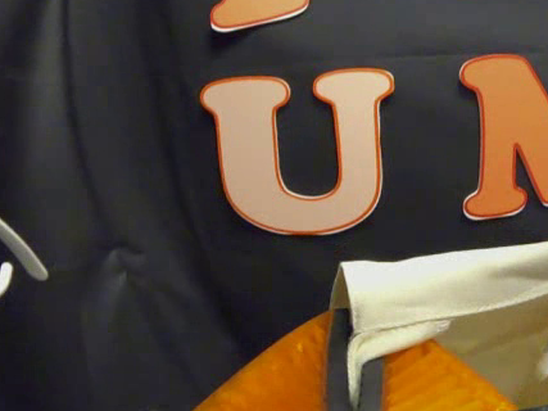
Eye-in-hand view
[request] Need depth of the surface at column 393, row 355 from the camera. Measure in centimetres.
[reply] It's about 11.2 cm away.
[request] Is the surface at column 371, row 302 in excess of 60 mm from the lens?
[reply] yep
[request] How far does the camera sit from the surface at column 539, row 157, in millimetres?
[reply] Roughly 568 mm from the viewpoint.
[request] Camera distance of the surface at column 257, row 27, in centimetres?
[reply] The camera is 63.2 cm from the surface at column 257, row 27.
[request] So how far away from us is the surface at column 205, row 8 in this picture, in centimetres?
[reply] Maybe 64.4 cm.
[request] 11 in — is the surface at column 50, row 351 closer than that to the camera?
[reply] nope
